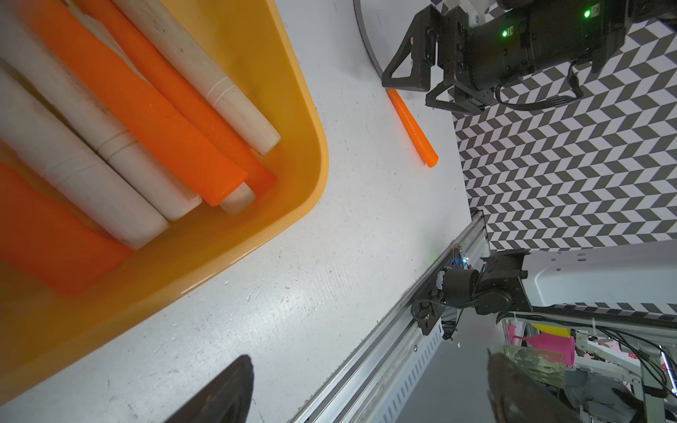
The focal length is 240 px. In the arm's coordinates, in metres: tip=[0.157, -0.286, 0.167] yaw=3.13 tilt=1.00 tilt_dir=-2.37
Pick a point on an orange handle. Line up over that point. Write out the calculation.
Orange handle: pixel (421, 144)
Spot straight below the gripper: (221, 309)
Error right in the image ~ 0.299 m
Error up in the image ~ 0.226 m
Image right, in the arm's axes = (cos(yaw), sin(yaw)) = (cos(3.13), sin(3.13)) = (-1.000, 0.012)
Image up, in the arm's axes = (-sin(yaw), cos(yaw)) = (-0.012, -1.000)
Move = error right * image right + error up * image up = 0.299 * (-1.000, 0.012) + 0.226 * (-0.012, -1.000) = (-0.302, -0.222) m
New position = tip + move = (0.157, -0.286) + (-0.302, -0.222) = (-0.145, -0.508) m
Distance to move = sqrt((-0.302)**2 + (-0.222)**2) = 0.375 m
Already lined up (within 0.02 m)? 0.375 >= 0.02, so no
